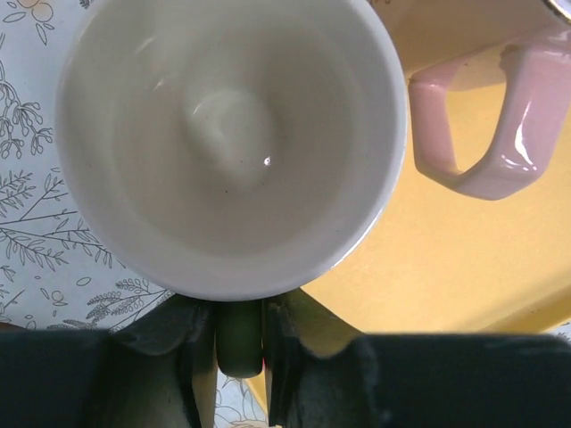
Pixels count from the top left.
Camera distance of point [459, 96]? 19.3 centimeters
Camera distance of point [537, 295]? 21.2 centimeters
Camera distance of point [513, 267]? 20.8 centimeters
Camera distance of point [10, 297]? 18.7 centimeters
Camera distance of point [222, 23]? 10.3 centimeters
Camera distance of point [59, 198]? 18.3 centimeters
